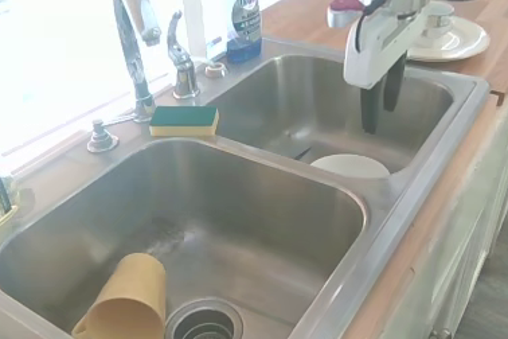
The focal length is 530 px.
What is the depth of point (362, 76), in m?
0.626
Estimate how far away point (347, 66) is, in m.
0.632
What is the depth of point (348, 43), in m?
0.619
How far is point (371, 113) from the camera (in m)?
0.714
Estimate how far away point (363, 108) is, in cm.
71.5
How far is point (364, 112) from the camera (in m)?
0.719
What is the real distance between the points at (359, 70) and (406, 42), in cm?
12.2
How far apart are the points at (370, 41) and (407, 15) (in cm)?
8.0
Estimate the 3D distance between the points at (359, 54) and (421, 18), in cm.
17.3
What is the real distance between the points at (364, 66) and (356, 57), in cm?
1.4
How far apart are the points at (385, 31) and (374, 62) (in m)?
0.039
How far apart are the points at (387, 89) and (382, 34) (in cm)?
17.2
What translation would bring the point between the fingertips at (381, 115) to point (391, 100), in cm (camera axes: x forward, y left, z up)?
1.9, -1.9, 2.3
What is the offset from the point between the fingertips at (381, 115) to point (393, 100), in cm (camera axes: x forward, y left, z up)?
1.7, -2.1, 2.3
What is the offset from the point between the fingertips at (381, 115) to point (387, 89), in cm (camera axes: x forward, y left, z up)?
1.3, -1.2, 3.8
